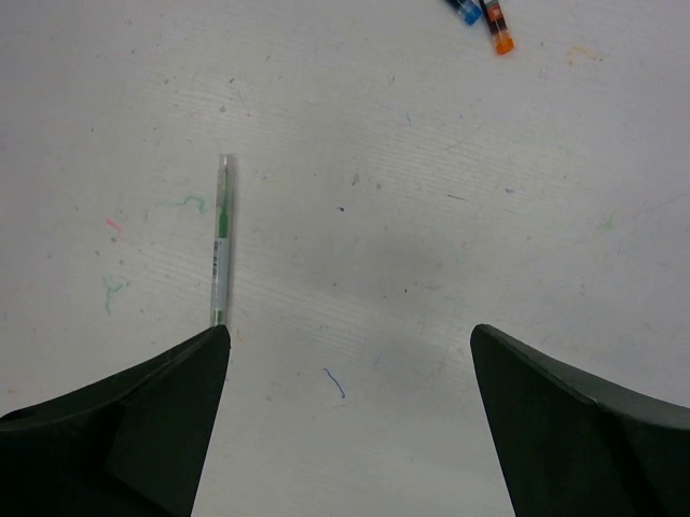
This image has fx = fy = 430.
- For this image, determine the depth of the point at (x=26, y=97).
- Roughly 28.2 cm.
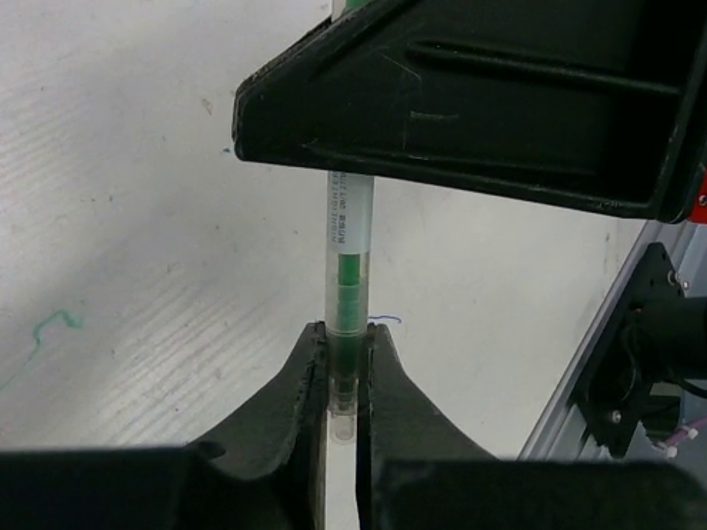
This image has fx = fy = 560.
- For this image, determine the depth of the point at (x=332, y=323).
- Roughly 12.5 cm.
